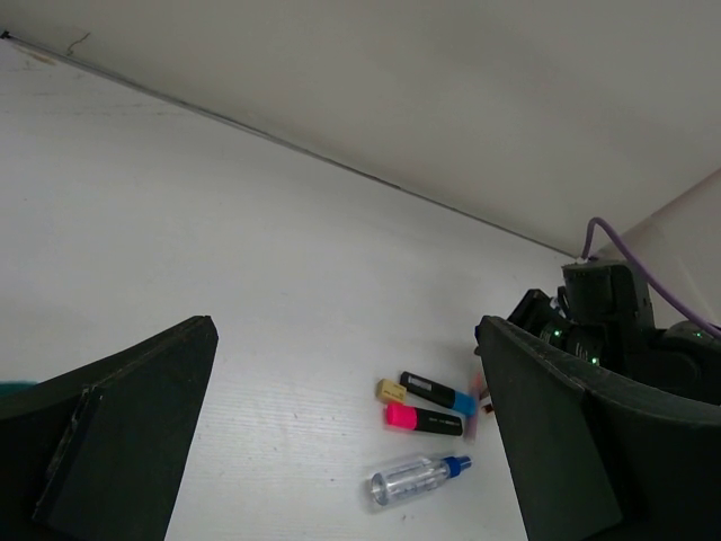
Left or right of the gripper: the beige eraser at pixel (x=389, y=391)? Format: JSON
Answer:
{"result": "right"}
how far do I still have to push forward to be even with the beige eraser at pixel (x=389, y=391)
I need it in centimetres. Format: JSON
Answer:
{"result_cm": 14.0}
